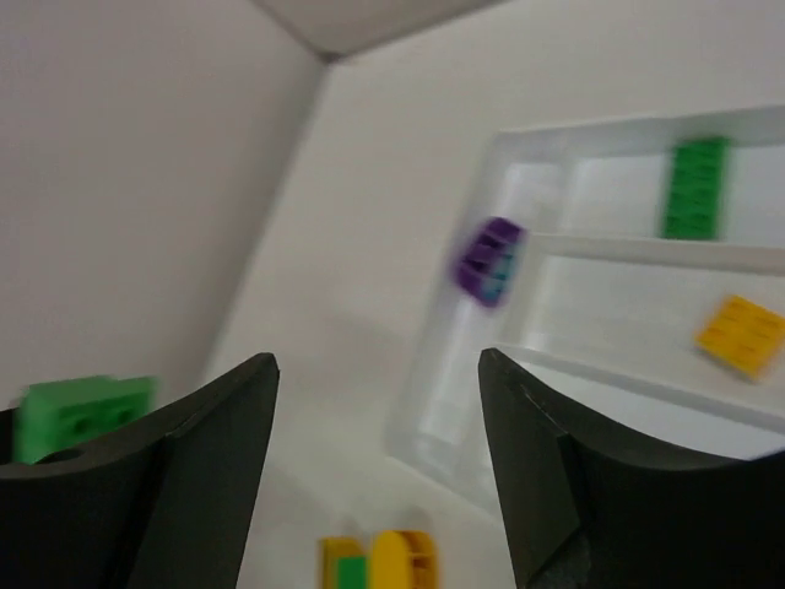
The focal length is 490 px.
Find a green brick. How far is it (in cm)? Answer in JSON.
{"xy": [693, 207], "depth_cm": 28.4}
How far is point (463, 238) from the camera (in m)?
0.385
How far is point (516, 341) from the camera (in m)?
0.340
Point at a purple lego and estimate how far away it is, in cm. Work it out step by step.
Pixel: (483, 269)
Edge pixels: (474, 295), (502, 217)
Apparent span = √((502 − 474)² + (295 − 217)²) = 83 px
Actual span ≈ 6.3 cm
Depth = focal length × actual span ÷ apparent span = 490 × 6.3 ÷ 83 = 37.2 cm
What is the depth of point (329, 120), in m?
0.689
